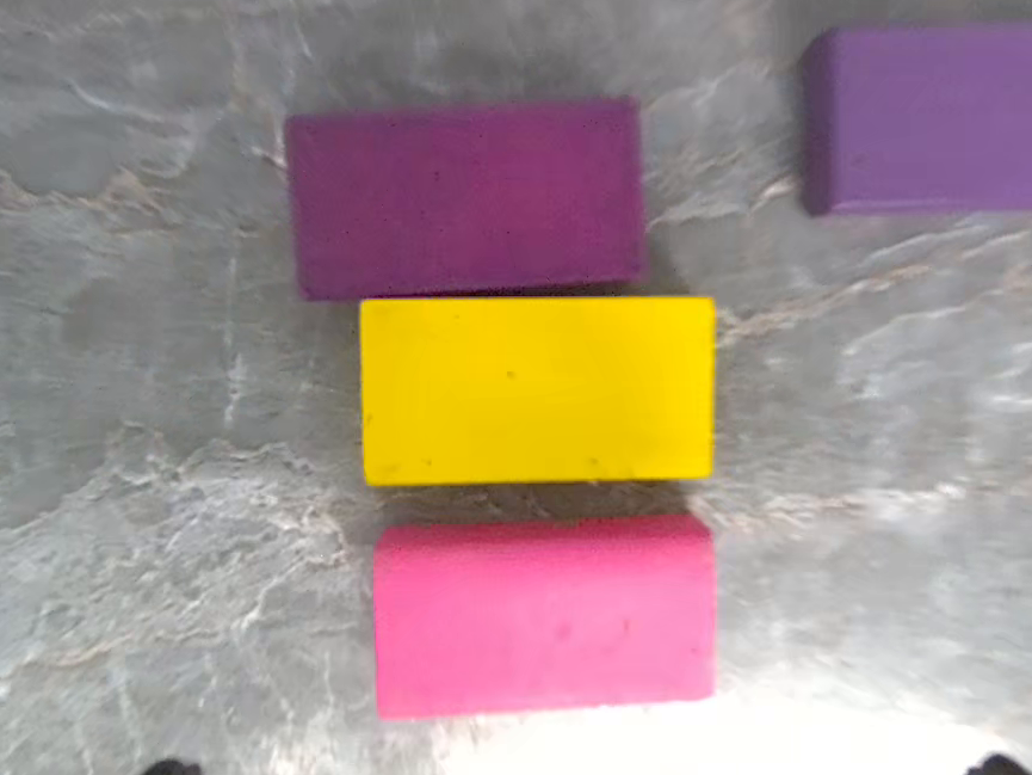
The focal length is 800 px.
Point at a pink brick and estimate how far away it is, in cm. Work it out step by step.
Position in the image: (545, 616)
Opposite edges: (375, 624), (716, 609)
Apparent span = sqrt((716 - 375)^2 + (624 - 609)^2) = 341 px
Real span ≈ 5.9 cm
Depth = focal length * real span / apparent span = 800 * 5.9 / 341 = 13.8 cm
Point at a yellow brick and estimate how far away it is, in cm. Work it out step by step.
Position in the image: (537, 388)
Opposite edges: (360, 393), (714, 386)
Apparent span = sqrt((714 - 360)^2 + (393 - 386)^2) = 354 px
Real span ≈ 6.0 cm
Depth = focal length * real span / apparent span = 800 * 6.0 / 354 = 13.6 cm
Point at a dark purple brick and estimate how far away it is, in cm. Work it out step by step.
Position in the image: (467, 198)
Opposite edges: (291, 208), (644, 189)
Apparent span = sqrt((644 - 291)^2 + (208 - 189)^2) = 354 px
Real span ≈ 5.8 cm
Depth = focal length * real span / apparent span = 800 * 5.8 / 354 = 13.1 cm
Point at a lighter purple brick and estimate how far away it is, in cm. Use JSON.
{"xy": [980, 120], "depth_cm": 13.6}
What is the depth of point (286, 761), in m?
0.153
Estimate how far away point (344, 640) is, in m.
0.152
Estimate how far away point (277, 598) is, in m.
0.150
